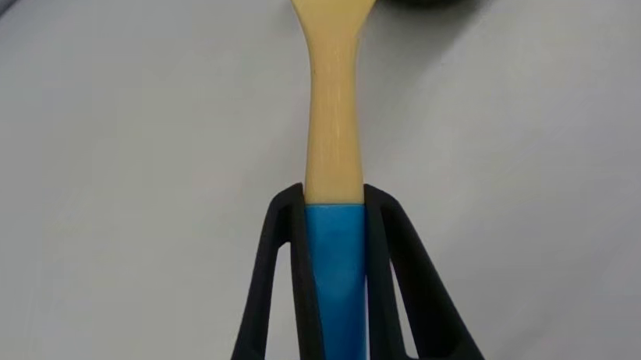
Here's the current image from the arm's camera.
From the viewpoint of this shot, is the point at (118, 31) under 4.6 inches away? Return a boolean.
false

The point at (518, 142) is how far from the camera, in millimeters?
About 235 millimeters from the camera.

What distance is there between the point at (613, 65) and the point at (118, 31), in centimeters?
That's roughly 24.4 centimeters.

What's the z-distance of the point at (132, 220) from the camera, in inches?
It's roughly 9.3 inches from the lens.

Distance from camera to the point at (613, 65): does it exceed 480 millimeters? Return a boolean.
false

